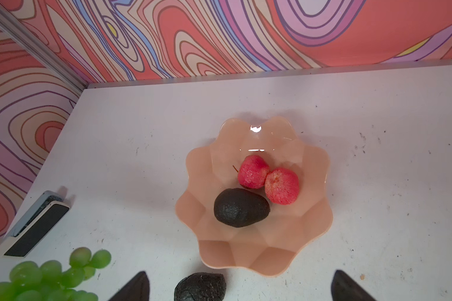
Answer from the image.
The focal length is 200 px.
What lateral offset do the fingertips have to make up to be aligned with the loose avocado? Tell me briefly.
53 millimetres to the left or so.
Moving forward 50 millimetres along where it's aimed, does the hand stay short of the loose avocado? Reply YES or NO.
YES
